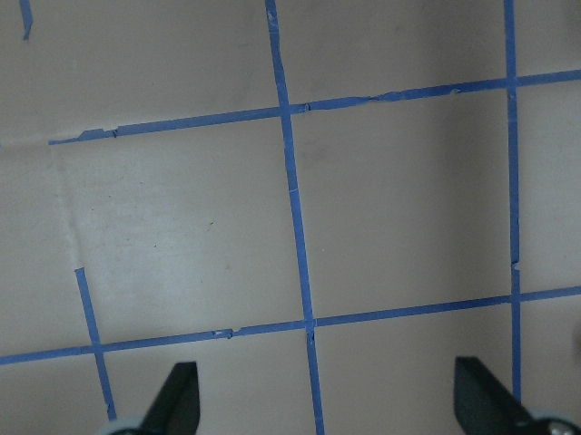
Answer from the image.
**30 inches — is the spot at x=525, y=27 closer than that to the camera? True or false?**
True

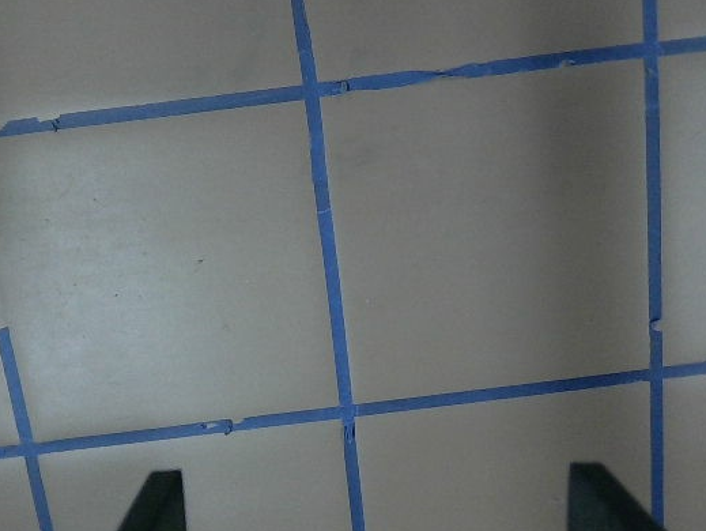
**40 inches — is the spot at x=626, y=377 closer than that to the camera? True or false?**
True

